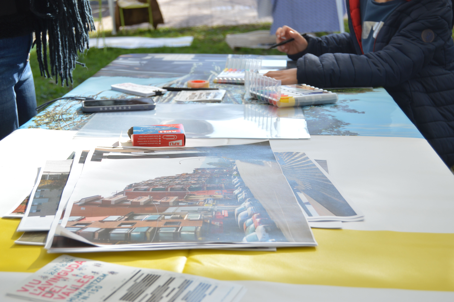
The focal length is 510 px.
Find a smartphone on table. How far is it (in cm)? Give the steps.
Position in the image: (118, 105)
Edge pixels: (82, 106), (155, 104)
Span in pixels = sqrt((155 - 82)**2 + (106 - 104)**2) = 73 px
Physical span ~ 16.7 cm
Distance from the camera = focal length * physical span / span in pixels = 510 * 16.7 / 73 = 116.7 cm
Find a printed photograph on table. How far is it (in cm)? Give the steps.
Position in the image: (185, 197)
Edge pixels: (72, 195), (296, 201)
Span in pixels = sqrt((296 - 72)**2 + (201 - 195)**2) = 224 px
Physical span ~ 34.9 cm
Distance from the camera = focal length * physical span / span in pixels = 510 * 34.9 / 224 = 79.5 cm
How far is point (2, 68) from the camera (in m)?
1.165
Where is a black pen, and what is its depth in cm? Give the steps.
Position in the image: (187, 89)
Edge pixels: (162, 88), (218, 89)
Span in pixels = sqrt((218 - 162)**2 + (89 - 88)**2) = 56 px
Physical span ~ 14.4 cm
Distance from the camera = focal length * physical span / span in pixels = 510 * 14.4 / 56 = 131.1 cm
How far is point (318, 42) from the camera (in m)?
1.629
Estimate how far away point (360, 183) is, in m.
0.856
